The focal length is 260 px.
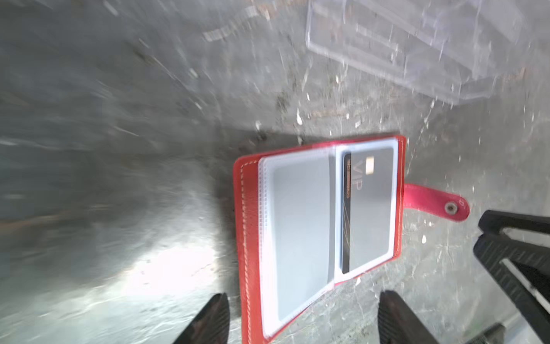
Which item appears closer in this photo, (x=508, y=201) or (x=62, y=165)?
(x=62, y=165)

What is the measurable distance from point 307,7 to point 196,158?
10.7 centimetres

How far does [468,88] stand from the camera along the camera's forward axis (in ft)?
0.847

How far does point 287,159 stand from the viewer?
0.477 ft

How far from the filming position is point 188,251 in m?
0.144

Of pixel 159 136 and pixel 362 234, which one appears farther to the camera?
pixel 362 234

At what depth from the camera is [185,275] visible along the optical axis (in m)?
0.146

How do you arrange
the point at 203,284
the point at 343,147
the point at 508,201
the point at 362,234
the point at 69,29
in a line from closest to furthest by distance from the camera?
the point at 69,29
the point at 203,284
the point at 343,147
the point at 362,234
the point at 508,201

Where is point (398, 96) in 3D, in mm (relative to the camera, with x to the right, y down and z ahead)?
(105, -60, 206)

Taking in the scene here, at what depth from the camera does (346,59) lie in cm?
17.4

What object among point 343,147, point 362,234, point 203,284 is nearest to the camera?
point 203,284

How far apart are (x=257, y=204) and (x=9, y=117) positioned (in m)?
0.099

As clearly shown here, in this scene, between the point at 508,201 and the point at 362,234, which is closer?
the point at 362,234

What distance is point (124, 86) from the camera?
120 mm

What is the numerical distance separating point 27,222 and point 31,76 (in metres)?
0.052

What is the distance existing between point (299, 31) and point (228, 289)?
5.88 inches

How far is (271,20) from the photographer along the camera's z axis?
145 millimetres

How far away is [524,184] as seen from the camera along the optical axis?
399mm

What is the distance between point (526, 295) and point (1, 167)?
261 millimetres

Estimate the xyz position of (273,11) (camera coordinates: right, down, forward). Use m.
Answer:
(0.000, -0.085, 0.144)

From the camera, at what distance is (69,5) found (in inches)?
4.24

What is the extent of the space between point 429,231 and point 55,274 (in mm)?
295

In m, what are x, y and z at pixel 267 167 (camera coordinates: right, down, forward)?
(-0.003, -0.002, 0.138)
